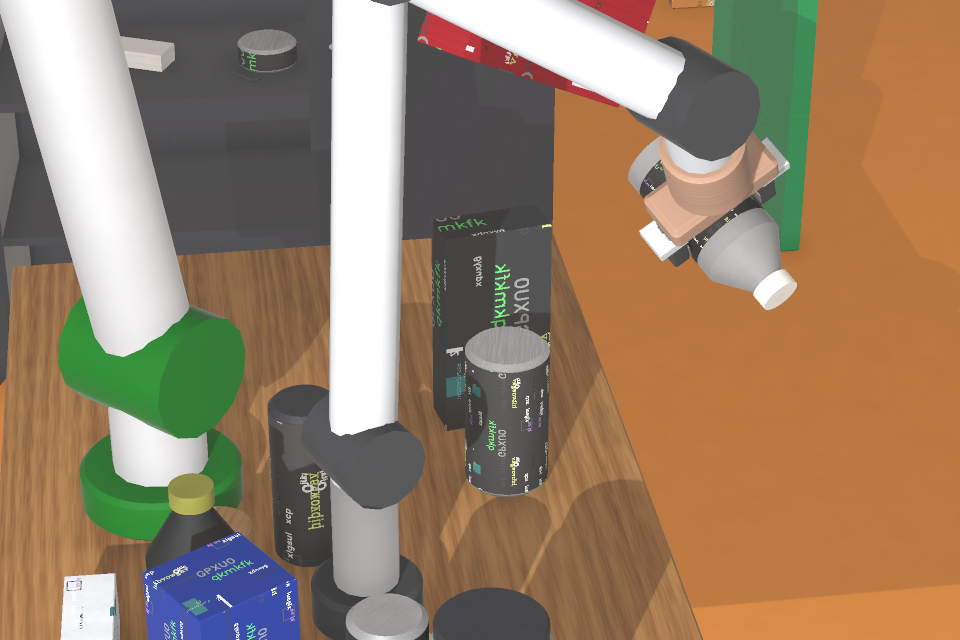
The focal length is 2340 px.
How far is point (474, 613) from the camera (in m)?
1.475
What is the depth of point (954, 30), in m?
4.601
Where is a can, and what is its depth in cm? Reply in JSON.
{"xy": [298, 481], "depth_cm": 172.0}
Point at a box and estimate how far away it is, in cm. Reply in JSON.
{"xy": [484, 290], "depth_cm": 187.2}
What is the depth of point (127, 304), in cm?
170.0
